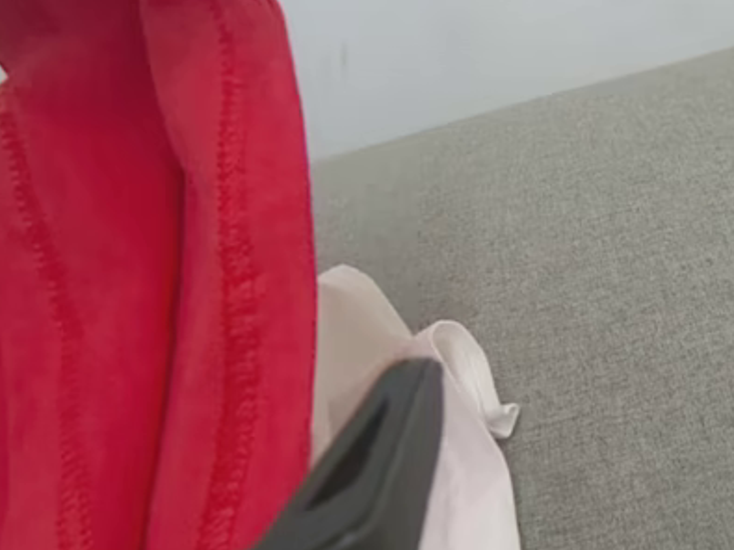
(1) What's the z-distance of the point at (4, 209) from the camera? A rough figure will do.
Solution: 0.19 m
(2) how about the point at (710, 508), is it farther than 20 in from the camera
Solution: no
